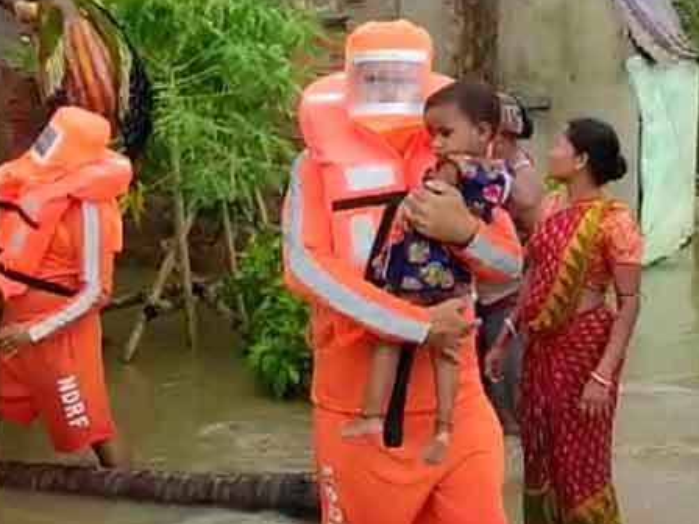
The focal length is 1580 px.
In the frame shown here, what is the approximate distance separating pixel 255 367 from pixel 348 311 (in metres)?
4.33

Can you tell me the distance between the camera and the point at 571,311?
489 cm

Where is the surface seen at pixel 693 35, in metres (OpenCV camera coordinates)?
(4.60, -3.04, 20.88)

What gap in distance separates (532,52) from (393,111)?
328 inches

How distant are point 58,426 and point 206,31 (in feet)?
10.1

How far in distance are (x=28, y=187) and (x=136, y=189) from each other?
2793 mm

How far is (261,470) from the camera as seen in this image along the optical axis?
654 centimetres

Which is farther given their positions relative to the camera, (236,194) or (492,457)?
(236,194)

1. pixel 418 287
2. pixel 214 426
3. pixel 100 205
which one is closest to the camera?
pixel 418 287

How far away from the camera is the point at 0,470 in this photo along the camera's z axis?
19.9 feet

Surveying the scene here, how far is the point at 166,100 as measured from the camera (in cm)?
810

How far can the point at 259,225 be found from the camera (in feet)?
29.7

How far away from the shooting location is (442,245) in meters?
3.49

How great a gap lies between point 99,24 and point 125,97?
388 millimetres

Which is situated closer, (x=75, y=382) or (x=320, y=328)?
(x=320, y=328)

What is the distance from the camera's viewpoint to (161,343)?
9.00 m

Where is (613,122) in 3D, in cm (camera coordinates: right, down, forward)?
(200, -106, 1185)

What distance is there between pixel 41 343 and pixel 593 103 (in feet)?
23.1

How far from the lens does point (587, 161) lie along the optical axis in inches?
193

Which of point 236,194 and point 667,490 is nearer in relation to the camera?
point 667,490

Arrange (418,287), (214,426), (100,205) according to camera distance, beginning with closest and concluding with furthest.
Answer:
(418,287), (100,205), (214,426)

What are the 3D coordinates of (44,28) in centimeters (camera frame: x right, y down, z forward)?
(-138, -106, 726)

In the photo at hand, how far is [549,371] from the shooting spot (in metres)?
5.00
